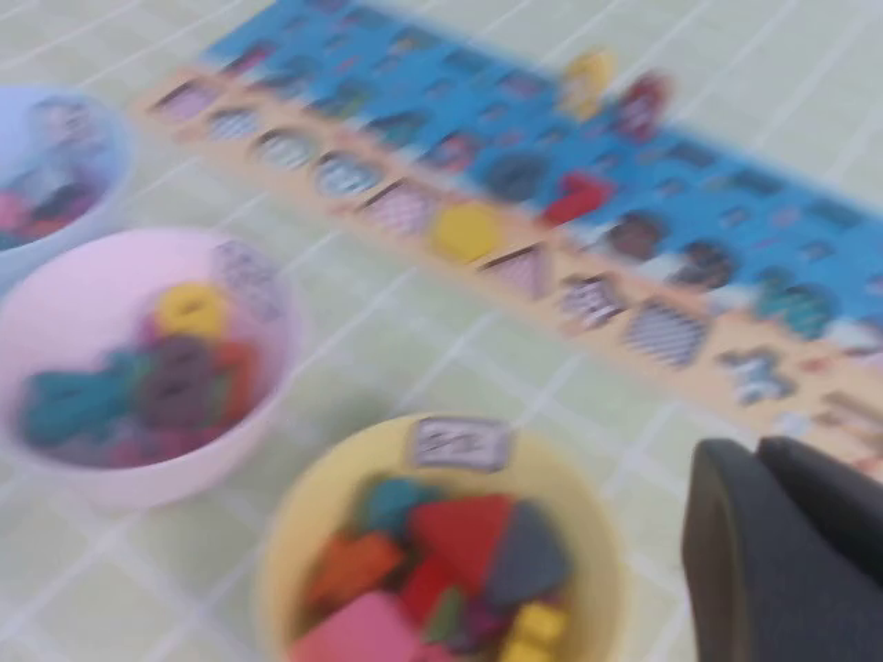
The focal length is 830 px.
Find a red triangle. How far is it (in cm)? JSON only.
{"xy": [461, 530], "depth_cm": 29.3}
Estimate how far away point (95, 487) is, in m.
0.30
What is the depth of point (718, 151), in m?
0.49
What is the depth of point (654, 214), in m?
0.45
